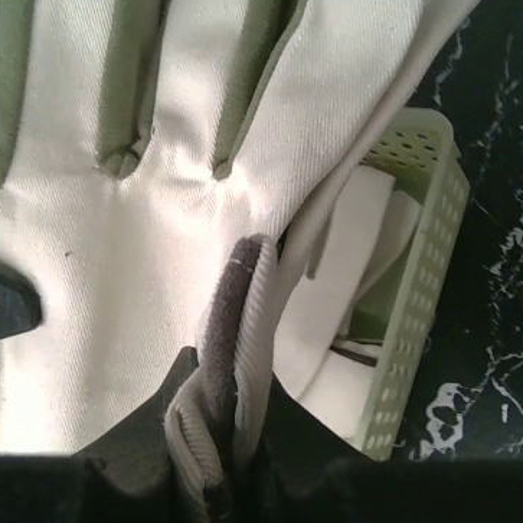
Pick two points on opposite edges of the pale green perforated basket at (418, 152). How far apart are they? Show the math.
Physical size ≈ 21.0 cm
Opposite edges: (394, 444), (421, 109)
Apparent size = √((421 − 394)² + (444 − 109)²) = 336 px
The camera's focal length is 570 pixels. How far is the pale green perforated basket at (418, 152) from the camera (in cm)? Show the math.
Distance = focal length × physical size ÷ apparent size = 570 × 21.0 ÷ 336 = 35.6 cm
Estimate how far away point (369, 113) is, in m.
0.118
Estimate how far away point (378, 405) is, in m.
0.323
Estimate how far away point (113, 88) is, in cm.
13.7
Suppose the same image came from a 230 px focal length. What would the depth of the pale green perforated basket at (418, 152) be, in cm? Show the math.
Distance = focal length × physical size ÷ apparent size = 230 × 21.0 ÷ 336 = 14.4 cm
